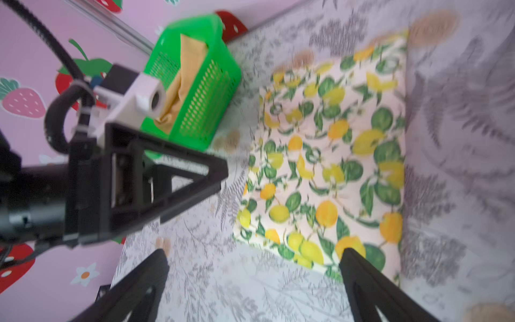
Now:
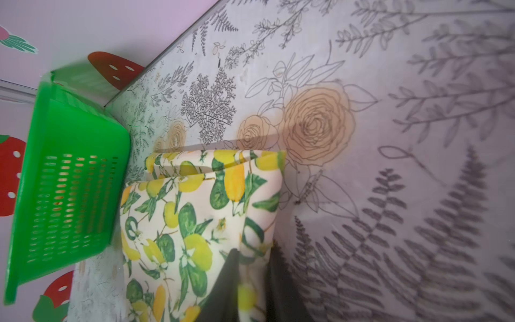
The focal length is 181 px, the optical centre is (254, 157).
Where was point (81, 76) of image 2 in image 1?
hidden
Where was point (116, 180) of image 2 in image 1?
[228, 98]
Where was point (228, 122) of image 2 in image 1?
[360, 41]
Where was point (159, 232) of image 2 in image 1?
[300, 103]
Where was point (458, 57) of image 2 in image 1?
out of view
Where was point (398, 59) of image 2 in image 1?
out of view
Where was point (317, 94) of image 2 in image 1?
[434, 15]
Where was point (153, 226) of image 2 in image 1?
[293, 102]
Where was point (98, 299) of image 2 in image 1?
hidden
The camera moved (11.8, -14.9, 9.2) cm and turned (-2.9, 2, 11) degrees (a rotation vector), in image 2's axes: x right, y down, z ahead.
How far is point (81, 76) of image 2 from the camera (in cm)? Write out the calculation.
Match in image 1: hidden, so can't triangulate
Estimated depth ≈ 38.7 cm
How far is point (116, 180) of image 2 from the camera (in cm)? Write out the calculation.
Match in image 1: (228, 98)
Lens distortion: small
Corrected for the turn = (228, 98) rotated by (2.9, -2, -11) degrees = (209, 94)
Disparity in x = 209 - 116 = 93 px
Pixels from centre = 209 - 254 = -45 px
Depth = (focal length * move right - pixels from centre * move ahead) / disparity = (181 * 11.8 - (-45) * 9.2) / 93 = (2135.8 - (-414)) / 93 = 2549.8 / 93 = 27.4 cm
